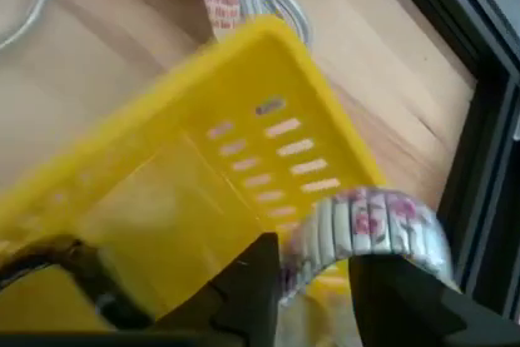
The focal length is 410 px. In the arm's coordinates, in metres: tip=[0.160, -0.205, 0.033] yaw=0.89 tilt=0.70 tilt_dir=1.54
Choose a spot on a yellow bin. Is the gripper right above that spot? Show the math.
Yellow bin: pixel (204, 168)
Spot straight below the gripper: (227, 234)
Gap right in the image ≈ -0.010 m
Gap up in the image ≈ 0.024 m
Image right, in the arm's axes = (cos(yaw), sin(yaw)) = (cos(0.89), sin(0.89)) = (0.629, 0.777)
Image up, in the arm's axes = (-sin(yaw), cos(yaw)) = (-0.777, 0.629)
Move = gap right · image right + gap up · image up = -0.010 · (0.629, 0.777) + 0.024 · (-0.777, 0.629) = (-0.025, 0.007) m
New position = tip + move = (0.160, -0.205) + (-0.025, 0.007) = (0.135, -0.198) m
Length of the move = √((-0.025)² + 0.007²) = 0.026 m
Lined up (within 0.02 m)? 0.026 ≥ 0.02, so no
